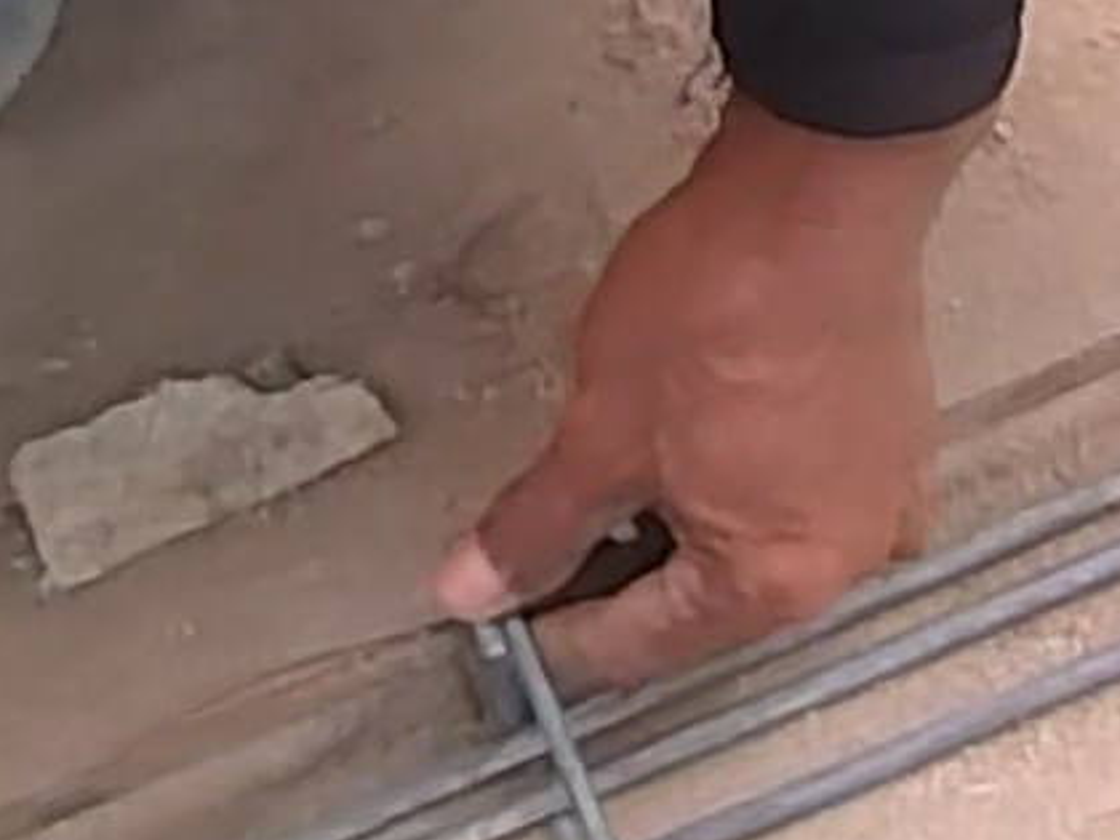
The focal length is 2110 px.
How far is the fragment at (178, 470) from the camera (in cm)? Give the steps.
Opposite edges: (25, 531), (364, 382)
Actual size ~ 10.0 cm
Apparent size = sqrt((364 - 25)**2 + (531 - 382)**2) = 370 px
Distance = focal length * actual size / apparent size = 2110 * 10.0 / 370 = 57.0 cm
